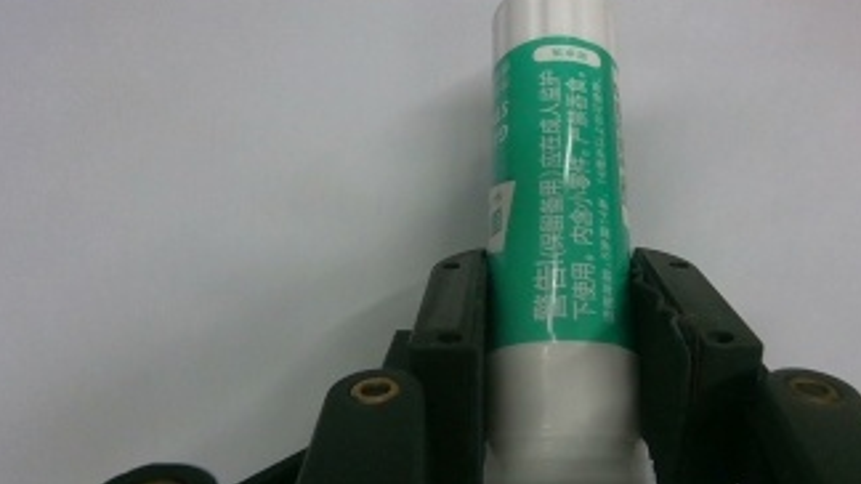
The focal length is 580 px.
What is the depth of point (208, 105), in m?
0.15
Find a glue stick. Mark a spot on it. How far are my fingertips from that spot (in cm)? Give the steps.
Where the fingertips would meet: at (557, 313), depth ≈ 11.2 cm
Glue stick: at (564, 464), depth ≈ 8.4 cm
Forward = object depth − fingertip depth = 8.4 − 11.2 = -2.8 cm
Right of the fingertips ≈ -0.2 cm
Down from the fingertips ≈ 2.0 cm
Total distance = √(forward² + right² + down²) = √((-2.8)² + (-0.2)² + 2.0²) = 3.4 cm
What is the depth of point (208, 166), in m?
0.14
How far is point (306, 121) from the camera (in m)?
0.15
